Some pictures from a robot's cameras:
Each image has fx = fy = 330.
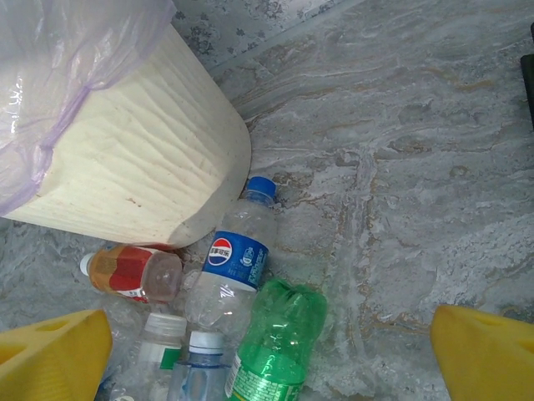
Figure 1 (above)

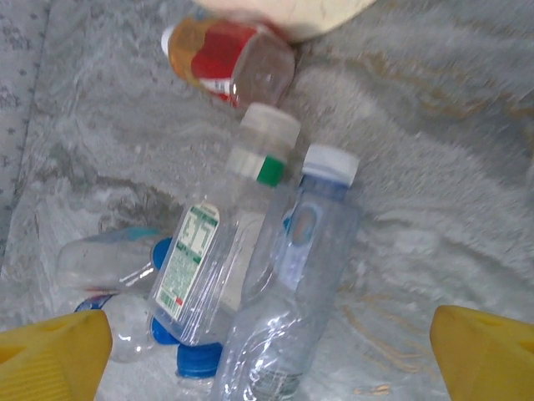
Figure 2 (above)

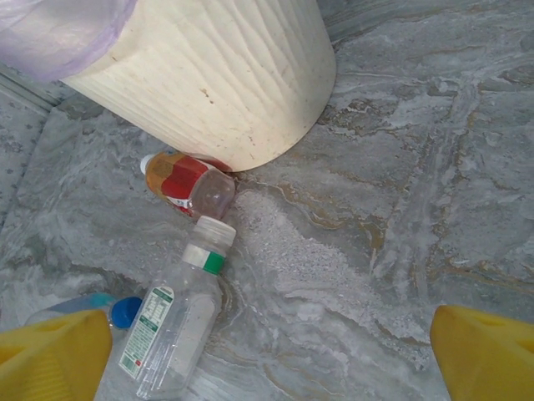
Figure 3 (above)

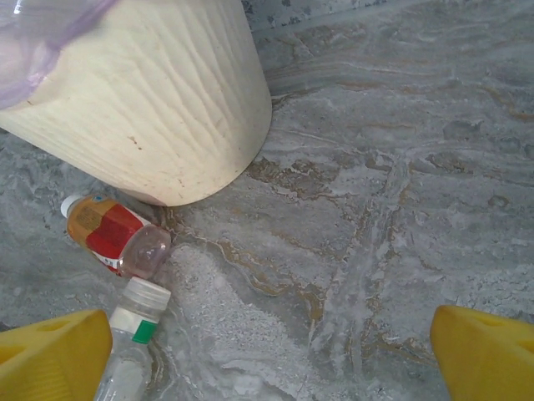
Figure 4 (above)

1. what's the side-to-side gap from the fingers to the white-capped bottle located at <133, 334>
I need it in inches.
Left by 4.5 inches.
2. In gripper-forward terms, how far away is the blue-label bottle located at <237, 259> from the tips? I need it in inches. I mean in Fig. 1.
7.0 inches.
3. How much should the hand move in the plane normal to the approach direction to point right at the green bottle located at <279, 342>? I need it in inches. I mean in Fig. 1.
Right by 0.3 inches / down by 5.4 inches.
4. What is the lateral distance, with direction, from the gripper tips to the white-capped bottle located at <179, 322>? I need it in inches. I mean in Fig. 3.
Left by 3.0 inches.
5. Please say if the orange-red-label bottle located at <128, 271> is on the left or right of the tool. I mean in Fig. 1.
Left.
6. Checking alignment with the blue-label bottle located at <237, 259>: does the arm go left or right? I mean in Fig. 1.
Left.
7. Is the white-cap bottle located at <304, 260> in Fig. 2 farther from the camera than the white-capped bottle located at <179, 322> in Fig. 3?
No.
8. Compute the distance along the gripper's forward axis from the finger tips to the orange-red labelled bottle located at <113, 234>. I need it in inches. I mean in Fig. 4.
7.5 inches.
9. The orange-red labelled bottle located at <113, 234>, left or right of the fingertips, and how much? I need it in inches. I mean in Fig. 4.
Left by 5.7 inches.
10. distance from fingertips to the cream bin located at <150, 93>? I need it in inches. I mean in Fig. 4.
7.3 inches.
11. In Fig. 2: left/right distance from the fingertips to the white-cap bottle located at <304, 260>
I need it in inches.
Right by 0.8 inches.
